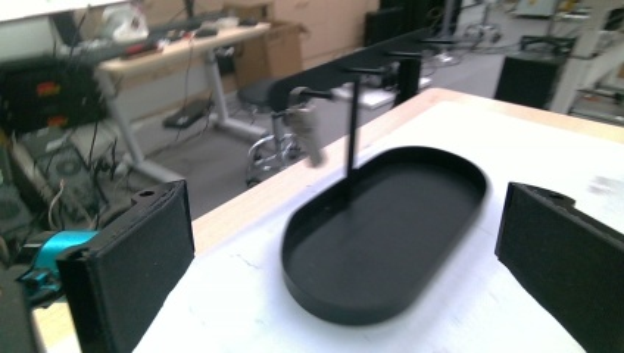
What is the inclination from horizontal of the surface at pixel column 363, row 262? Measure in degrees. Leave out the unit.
1
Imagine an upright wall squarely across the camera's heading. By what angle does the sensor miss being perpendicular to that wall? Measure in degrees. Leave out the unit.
55
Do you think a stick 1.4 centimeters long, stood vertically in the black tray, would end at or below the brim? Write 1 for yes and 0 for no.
1
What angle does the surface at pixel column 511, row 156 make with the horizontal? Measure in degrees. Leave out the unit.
0
